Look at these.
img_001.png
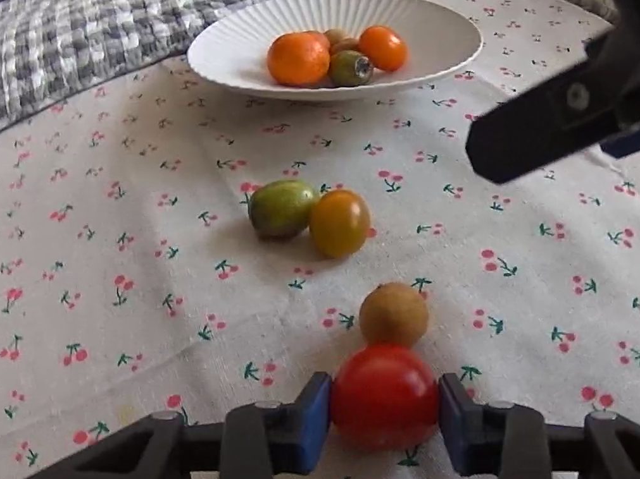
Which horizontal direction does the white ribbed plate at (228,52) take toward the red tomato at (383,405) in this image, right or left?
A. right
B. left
A
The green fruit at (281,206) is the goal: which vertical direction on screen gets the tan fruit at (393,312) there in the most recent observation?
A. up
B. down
A
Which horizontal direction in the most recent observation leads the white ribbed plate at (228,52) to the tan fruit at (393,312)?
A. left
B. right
B
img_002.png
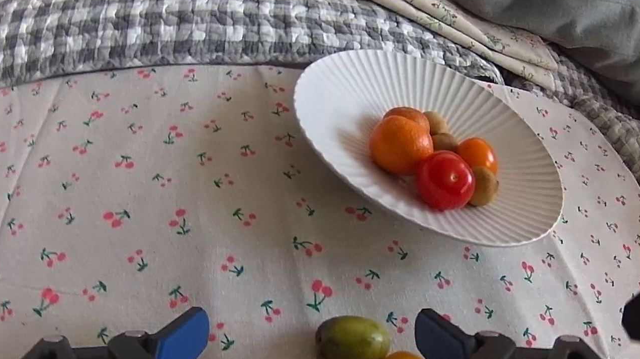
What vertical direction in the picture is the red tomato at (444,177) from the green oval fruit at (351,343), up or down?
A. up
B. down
A
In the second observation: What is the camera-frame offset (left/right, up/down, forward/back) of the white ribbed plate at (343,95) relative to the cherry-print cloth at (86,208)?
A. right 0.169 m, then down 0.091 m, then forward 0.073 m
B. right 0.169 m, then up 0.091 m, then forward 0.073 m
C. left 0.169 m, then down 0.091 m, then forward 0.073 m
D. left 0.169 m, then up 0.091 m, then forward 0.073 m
B
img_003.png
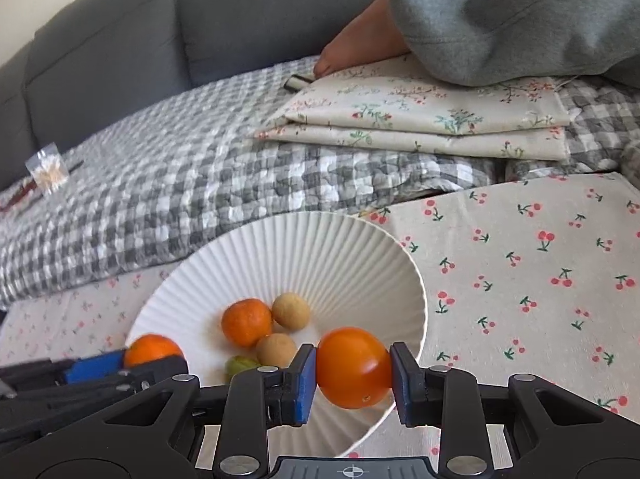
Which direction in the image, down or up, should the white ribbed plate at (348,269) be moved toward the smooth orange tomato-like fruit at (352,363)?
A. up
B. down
B
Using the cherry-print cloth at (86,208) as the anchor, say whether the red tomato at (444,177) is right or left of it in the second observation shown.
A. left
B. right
B
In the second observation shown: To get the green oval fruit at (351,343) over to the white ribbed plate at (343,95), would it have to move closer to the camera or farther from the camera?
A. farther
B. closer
A
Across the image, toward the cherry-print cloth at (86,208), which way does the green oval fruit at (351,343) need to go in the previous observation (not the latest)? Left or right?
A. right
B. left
B
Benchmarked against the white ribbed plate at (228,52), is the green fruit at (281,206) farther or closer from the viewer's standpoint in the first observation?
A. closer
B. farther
A
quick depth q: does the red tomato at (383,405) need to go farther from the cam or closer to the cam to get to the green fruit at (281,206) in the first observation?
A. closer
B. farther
B
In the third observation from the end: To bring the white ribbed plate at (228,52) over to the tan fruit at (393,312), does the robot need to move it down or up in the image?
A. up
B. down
B
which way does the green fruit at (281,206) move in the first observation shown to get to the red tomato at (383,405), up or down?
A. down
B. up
A
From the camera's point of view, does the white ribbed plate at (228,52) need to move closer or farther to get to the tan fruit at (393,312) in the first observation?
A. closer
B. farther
A
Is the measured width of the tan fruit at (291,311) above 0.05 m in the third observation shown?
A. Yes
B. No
B
